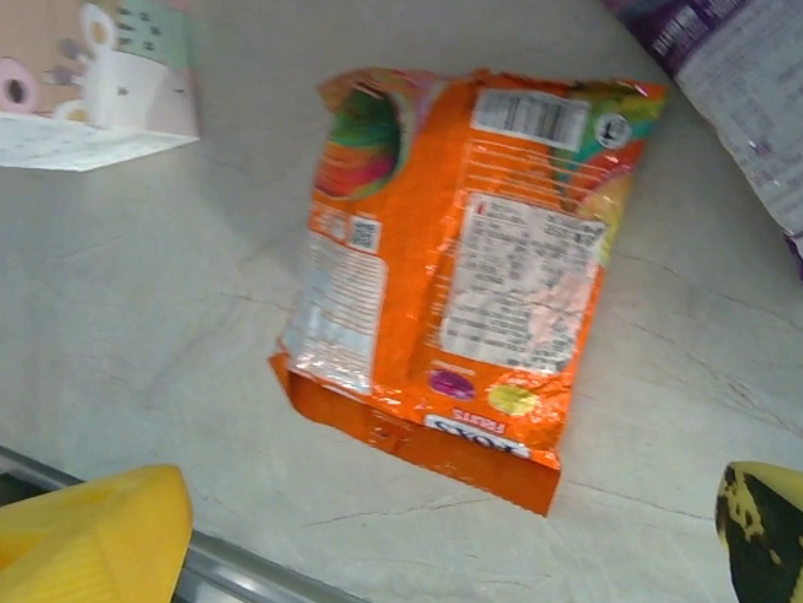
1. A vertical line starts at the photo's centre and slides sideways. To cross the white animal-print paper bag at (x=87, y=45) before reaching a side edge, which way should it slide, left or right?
left
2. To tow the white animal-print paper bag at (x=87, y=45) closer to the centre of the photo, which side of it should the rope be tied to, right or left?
right
